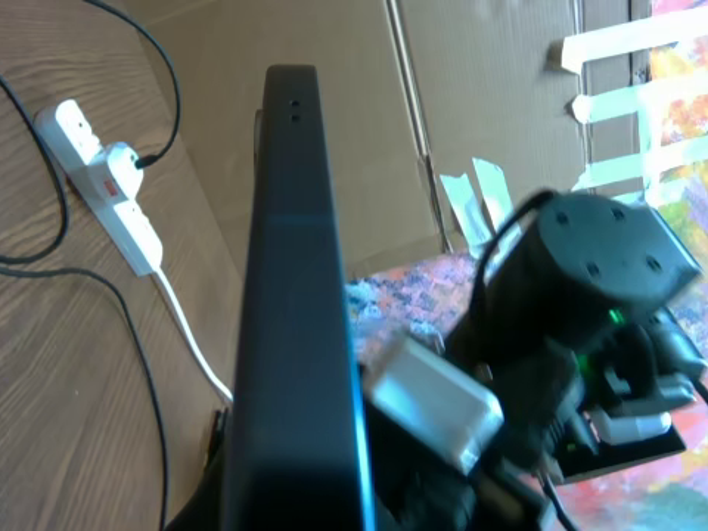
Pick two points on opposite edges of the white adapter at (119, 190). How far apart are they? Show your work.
Physical size ≈ 19.8 cm
Opposite edges: (60, 104), (161, 251)
Size in pixels = sqrt((161 - 60)^2 + (251 - 104)^2) = 178 px
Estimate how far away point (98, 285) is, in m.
0.48
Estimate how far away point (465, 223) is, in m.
1.01
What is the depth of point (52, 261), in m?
0.42
